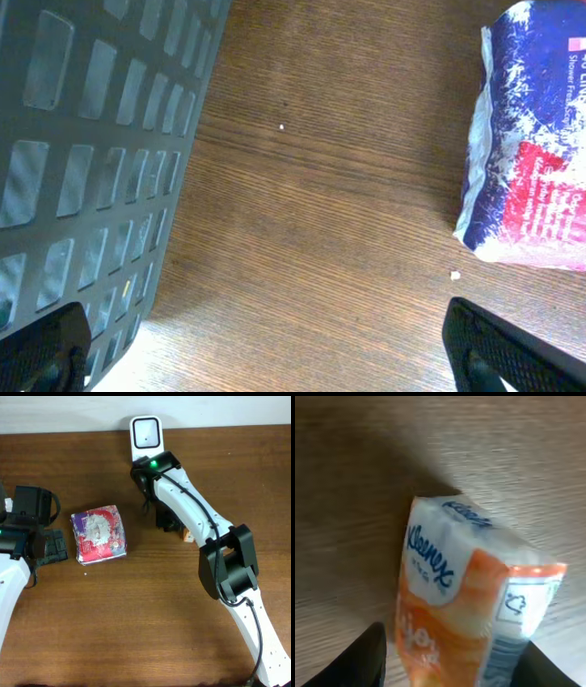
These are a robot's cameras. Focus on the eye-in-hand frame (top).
1. In the left-right direction, how far is the blue-and-red packet seen at (545, 148) from the fingers? Measure in cm.
Right 13.3 centimeters
2. Still short of the blue-and-red packet seen at (545, 148) after the jaws advance 6 centimeters straight ahead? (Y/N)
Y
